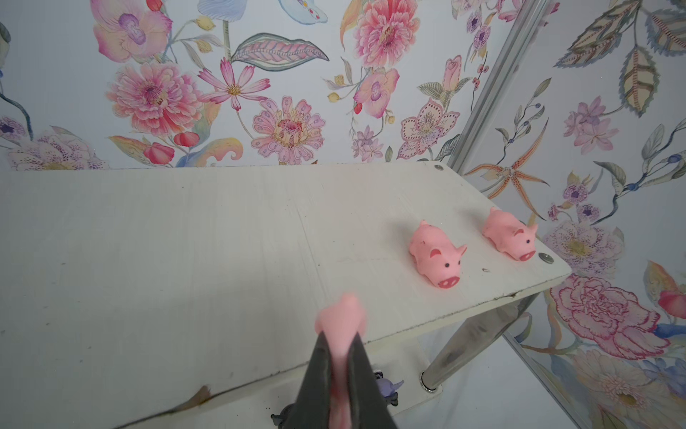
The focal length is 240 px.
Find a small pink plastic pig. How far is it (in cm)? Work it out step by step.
Position in the image: (434, 252)
Edges: (424, 275), (448, 238)
Span in pixels = sqrt((448 - 424)^2 + (275 - 238)^2) = 44 px
Actual span: about 3.2 cm
Distance from the camera = focal length * actual span / span in pixels = 240 * 3.2 / 44 = 17.5 cm
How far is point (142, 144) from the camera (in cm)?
40.8
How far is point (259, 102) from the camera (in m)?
0.440
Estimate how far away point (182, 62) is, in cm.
36.4
